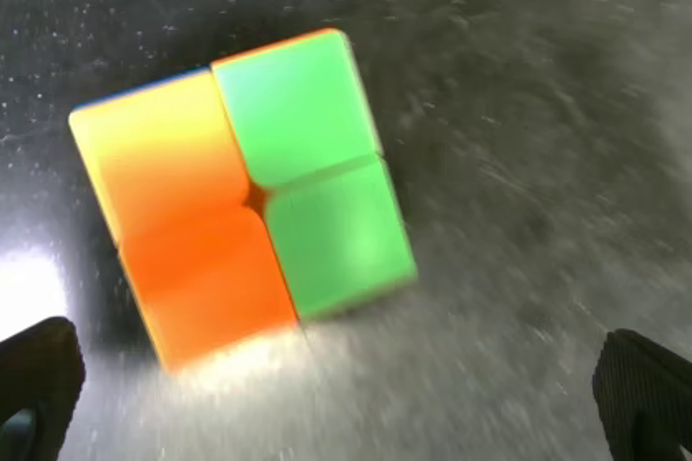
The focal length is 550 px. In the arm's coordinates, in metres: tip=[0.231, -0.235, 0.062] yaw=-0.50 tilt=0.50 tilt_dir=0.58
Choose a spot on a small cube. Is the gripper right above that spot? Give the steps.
Small cube: at (241, 188)
Where the gripper would land: (315, 296)
Gap right in the picture ≈ -0.017 m
Gap up in the picture ≈ 0.025 m
Picture right, in the arm's axes = (cos(yaw), sin(yaw)) = (cos(-0.50), sin(-0.50)) = (0.878, -0.479)
Picture up, in the arm's axes = (-sin(yaw), cos(yaw)) = (0.479, 0.878)
Move = gap right * picture right + gap up * picture up = -0.017 * (0.878, -0.479) + 0.025 * (0.479, 0.878) = (-0.003, 0.030) m
New position = tip + move = (0.231, -0.235) + (-0.003, 0.030) = (0.228, -0.205) m
Length of the move = sqrt((-0.003)^2 + 0.030^2) = 0.030 m
Lined up (within 0.02 m)? 0.030 >= 0.02, so no
